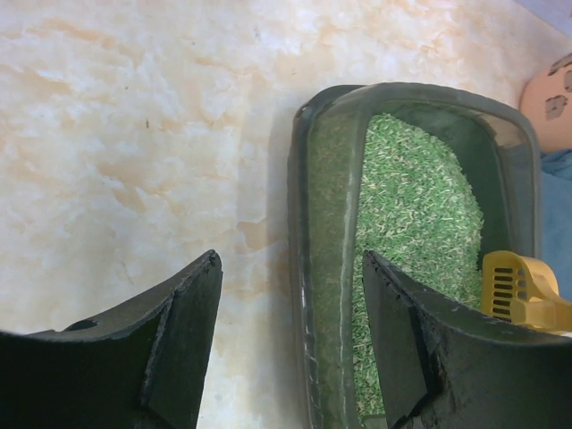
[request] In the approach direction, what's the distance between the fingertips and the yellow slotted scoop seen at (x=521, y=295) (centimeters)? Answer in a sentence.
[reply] I'd say 6.5 cm.
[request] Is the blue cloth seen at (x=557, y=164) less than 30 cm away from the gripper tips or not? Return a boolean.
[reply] false
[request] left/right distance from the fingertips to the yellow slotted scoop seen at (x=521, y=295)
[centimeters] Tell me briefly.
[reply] 20.6 cm right, more or less.
